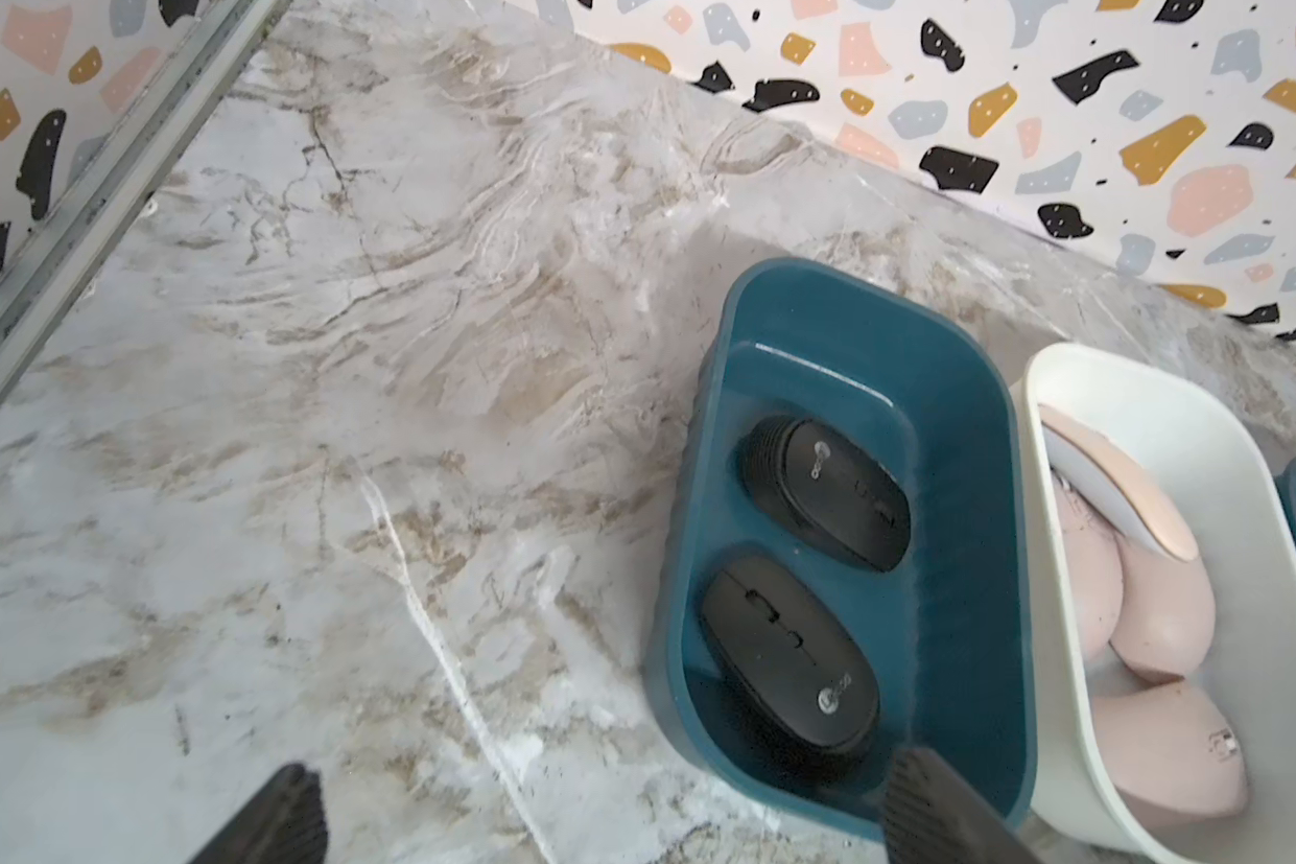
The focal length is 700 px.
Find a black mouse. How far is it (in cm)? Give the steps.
Position in the image: (816, 482)
Edges: (749, 433), (906, 550)
Span in pixels = sqrt((906 - 749)^2 + (550 - 433)^2) = 196 px
Real span ≈ 10.0 cm
Distance from the camera = focal length * real span / span in pixels = 700 * 10.0 / 196 = 35.7 cm
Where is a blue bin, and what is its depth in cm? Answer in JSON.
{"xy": [823, 347], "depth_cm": 40.3}
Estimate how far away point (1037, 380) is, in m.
0.398
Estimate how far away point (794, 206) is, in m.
0.472
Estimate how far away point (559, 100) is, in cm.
46.0
